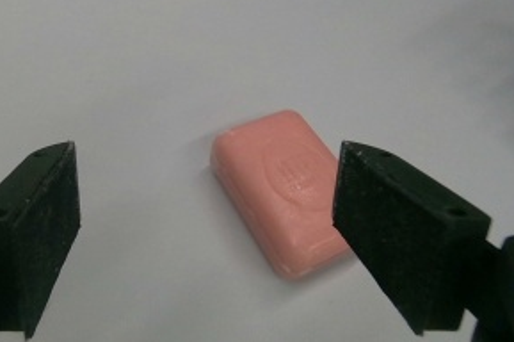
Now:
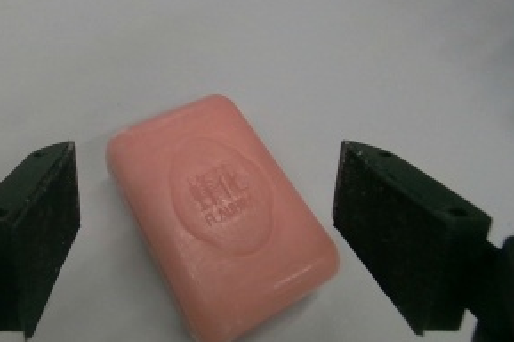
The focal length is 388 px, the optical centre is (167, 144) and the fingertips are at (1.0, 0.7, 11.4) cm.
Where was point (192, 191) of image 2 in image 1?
[279, 170]
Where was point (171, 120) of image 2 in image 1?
[260, 124]
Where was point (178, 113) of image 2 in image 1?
[264, 120]
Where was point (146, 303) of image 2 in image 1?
[241, 252]
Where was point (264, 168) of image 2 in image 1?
[327, 157]
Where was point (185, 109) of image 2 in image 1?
[268, 118]
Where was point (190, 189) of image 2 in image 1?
[278, 169]
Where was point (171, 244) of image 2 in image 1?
[267, 203]
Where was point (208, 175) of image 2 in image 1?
[289, 160]
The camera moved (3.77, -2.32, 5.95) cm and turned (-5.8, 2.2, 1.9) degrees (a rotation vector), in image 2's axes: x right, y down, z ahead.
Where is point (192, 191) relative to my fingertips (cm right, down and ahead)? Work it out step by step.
In image 1: (279, 170)
Lens distortion: small
With the camera's turn undone = (279, 170) rotated by (5.8, -2.2, -1.9) degrees = (263, 127)
Shift in x = 263 - 192 = 71 px
Pixels from centre = 263 - 167 = 96 px
Depth = (focal length * move right - pixels from centre * move ahead) / shift = (388 * 3.77 - 96 * 5.95) / 71 = (1462.76 - 571.2) / 71 = 891.56 / 71 = 12.6 cm
Right of the camera = (x - centre x) * depth / focal length = (192 - 167) * 12.6 / 388 = 0.8 cm
Down from the camera = (y - centre y) * depth / focal length = (191 - 144) * 12.6 / 388 = 1.5 cm
From the fingertips = (right, down, depth) - fingertips = (0.8, 1.5, 12.6) - (1.0, 0.7, 11.4) = (-0.2, 0.8, 1.2) cm
If I closed now, would that point be between the fingertips? maybe
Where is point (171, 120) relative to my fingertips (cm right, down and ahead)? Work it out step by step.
In image 1: (260, 124)
Lens distortion: small
With the camera's turn undone = (260, 124) rotated by (5.8, -2.2, -1.9) degrees = (244, 82)
Shift in x = 244 - 171 = 73 px
Pixels from centre = 244 - 167 = 77 px
Depth = (focal length * move right - pixels from centre * move ahead) / shift = (388 * 3.77 - 77 * 5.95) / 73 = (1462.76 - 458.15) / 73 = 1004.61 / 73 = 13.8 cm
Right of the camera = (x - centre x) * depth / focal length = (171 - 167) * 13.8 / 388 = 0.1 cm
Down from the camera = (y - centre y) * depth / focal length = (120 - 144) * 13.8 / 388 = -0.9 cm
From the fingertips = (right, down, depth) - fingertips = (0.1, -0.9, 13.8) - (1.0, 0.7, 11.4) = (-0.9, -1.6, 2.4) cm
If I closed now, would that point be between the fingertips? no
